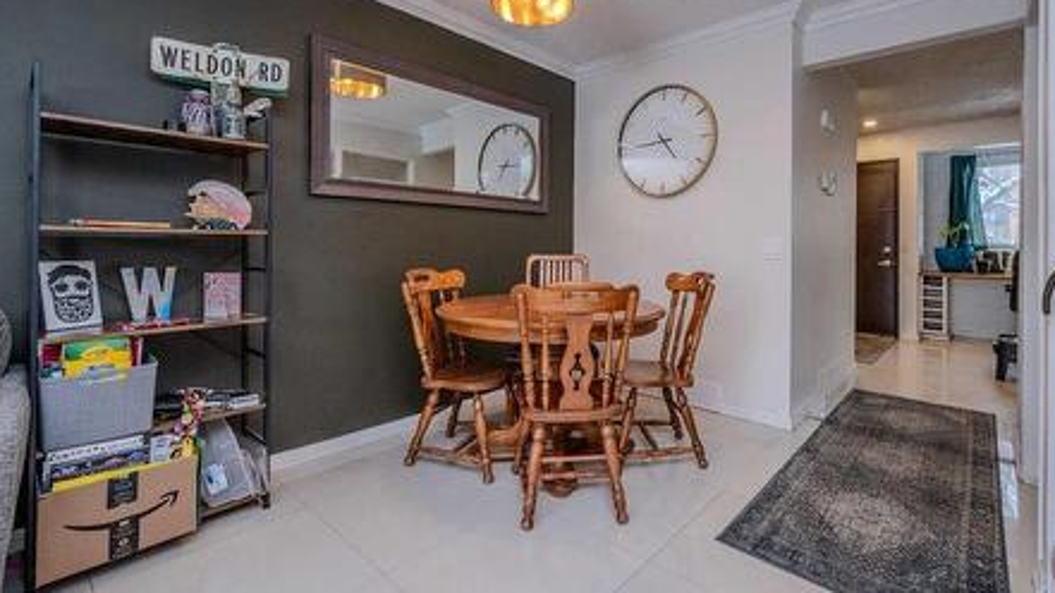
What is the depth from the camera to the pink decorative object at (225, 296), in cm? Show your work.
Edge pixels: (222, 271), (222, 320)
True size parallel to the image plane ~ 19.8 cm
Size in pixels = 320 - 271 = 49 px
Focal length ~ 490 px
Depth = focal length * true size / size in pixels = 490 * 19.8 / 49 = 198.0 cm
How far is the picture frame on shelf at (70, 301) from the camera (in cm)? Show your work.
Edge pixels: (69, 260), (69, 331)
True size parallel to the image plane ~ 23.3 cm
Size in pixels = 331 - 260 = 71 px
Depth = focal length * true size / size in pixels = 490 * 23.3 / 71 = 160.8 cm
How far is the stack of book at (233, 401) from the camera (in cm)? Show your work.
Edge pixels: (205, 400), (261, 400)
True size parallel to the image plane ~ 21.0 cm
Size in pixels = 261 - 205 = 56 px
Depth = focal length * true size / size in pixels = 490 * 21.0 / 56 = 183.8 cm
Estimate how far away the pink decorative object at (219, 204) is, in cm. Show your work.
Edge pixels: (185, 212), (253, 212)
True size parallel to the image plane ~ 26.0 cm
Size in pixels = 253 - 185 = 68 px
Depth = focal length * true size / size in pixels = 490 * 26.0 / 68 = 187.4 cm
